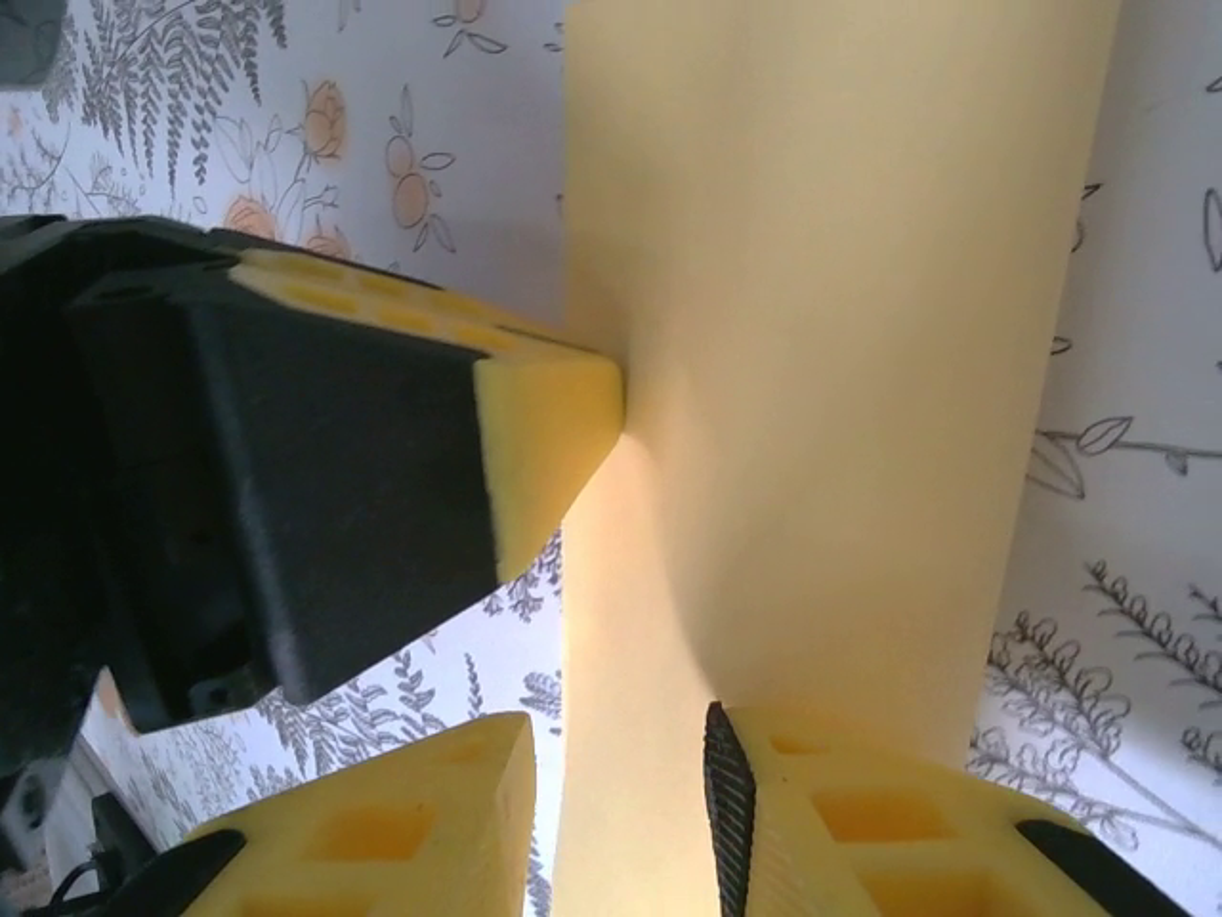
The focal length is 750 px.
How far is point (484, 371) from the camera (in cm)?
9.8
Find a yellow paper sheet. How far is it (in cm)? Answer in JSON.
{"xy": [821, 199], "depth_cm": 10.2}
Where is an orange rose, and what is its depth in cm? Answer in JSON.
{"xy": [325, 109], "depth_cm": 17.9}
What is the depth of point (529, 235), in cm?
14.3
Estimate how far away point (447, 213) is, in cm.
15.8
